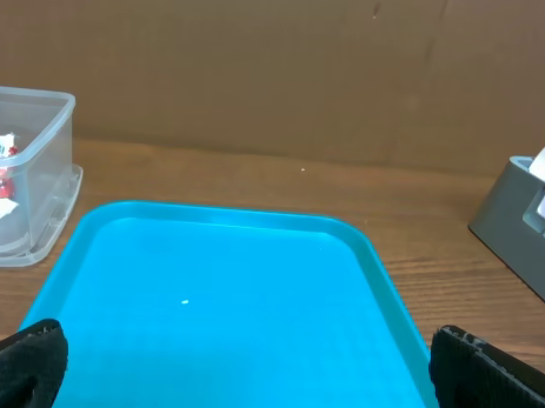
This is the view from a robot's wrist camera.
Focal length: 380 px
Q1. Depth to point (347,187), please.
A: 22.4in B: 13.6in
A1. A: 22.4in

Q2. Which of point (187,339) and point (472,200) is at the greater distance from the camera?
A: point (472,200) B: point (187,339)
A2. A: point (472,200)

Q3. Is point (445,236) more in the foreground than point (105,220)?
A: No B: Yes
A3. A: No

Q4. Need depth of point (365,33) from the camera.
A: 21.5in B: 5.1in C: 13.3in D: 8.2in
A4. A: 21.5in

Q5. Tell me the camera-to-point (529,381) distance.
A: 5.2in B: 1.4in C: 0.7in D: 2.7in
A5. D: 2.7in

